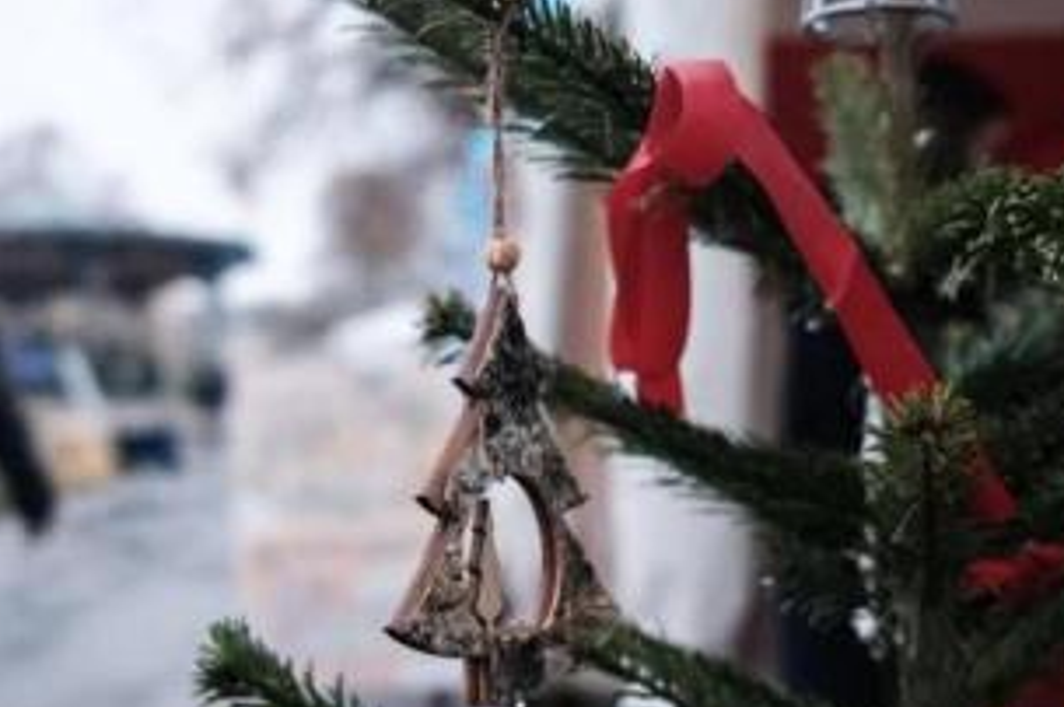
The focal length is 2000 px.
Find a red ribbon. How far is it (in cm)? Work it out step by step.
Location: (813, 229)
Edges: (638, 145), (1009, 516)
Apparent size = sqrt((1009 - 638)**2 + (516 - 145)**2) = 525 px
True size ~ 13.3 cm
Depth = focal length * true size / apparent size = 2000 * 13.3 / 525 = 50.7 cm
